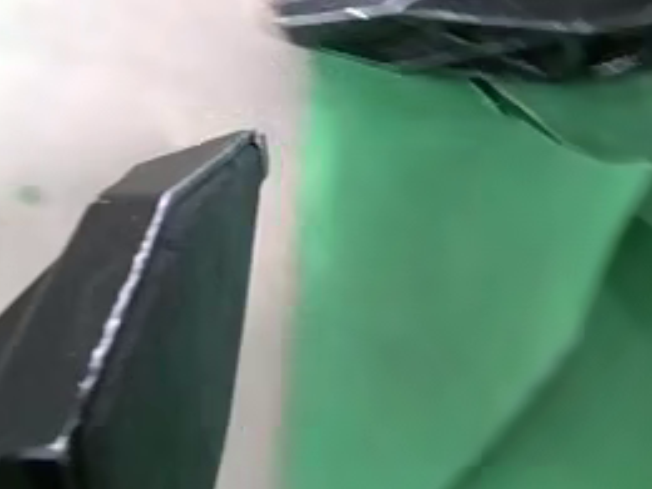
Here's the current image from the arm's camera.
<question>What is the distance between the camera and the spot at pixel (307, 372) in cm?</question>
<answer>12.7 cm</answer>
<question>What is the distance between the camera and the spot at pixel (520, 482) in cm?</question>
<answer>12.8 cm</answer>
<question>What is the distance between the camera and the spot at pixel (184, 68) in cm?</question>
<answer>14.1 cm</answer>
